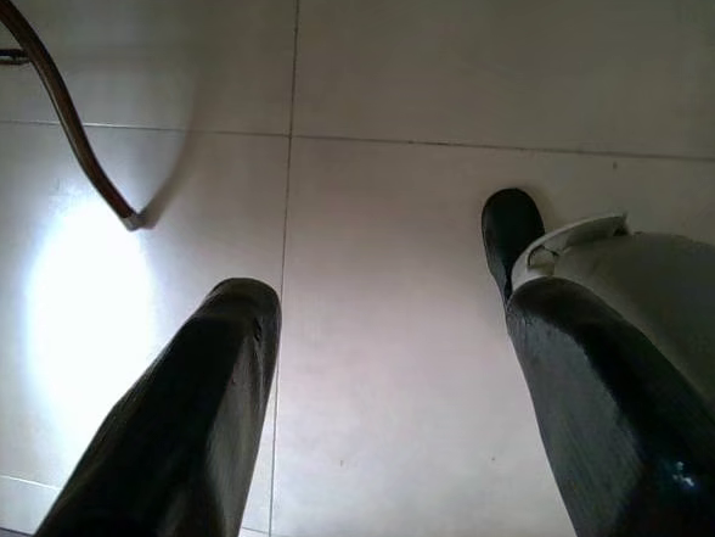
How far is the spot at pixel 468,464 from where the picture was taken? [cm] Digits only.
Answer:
66.6
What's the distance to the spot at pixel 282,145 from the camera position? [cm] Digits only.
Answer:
67.4
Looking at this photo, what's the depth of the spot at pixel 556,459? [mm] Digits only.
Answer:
83
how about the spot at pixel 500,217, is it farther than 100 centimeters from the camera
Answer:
No
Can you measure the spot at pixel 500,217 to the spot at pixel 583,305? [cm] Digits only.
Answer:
52.8
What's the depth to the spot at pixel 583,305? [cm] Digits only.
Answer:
8.2
